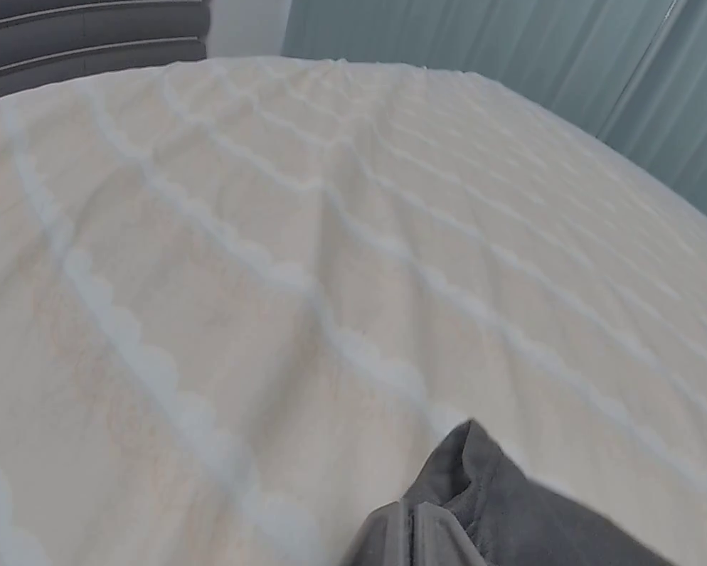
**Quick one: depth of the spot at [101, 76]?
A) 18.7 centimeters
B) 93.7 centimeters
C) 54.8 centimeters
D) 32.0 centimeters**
D

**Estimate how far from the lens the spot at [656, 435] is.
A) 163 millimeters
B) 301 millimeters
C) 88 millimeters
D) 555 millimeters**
A

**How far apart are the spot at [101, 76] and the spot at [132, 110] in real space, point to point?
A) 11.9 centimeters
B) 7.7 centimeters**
B

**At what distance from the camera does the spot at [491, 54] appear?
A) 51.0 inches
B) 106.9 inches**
A

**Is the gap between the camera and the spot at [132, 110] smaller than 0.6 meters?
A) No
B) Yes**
B

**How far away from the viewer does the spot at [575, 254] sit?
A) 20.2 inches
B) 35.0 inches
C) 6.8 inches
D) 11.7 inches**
D

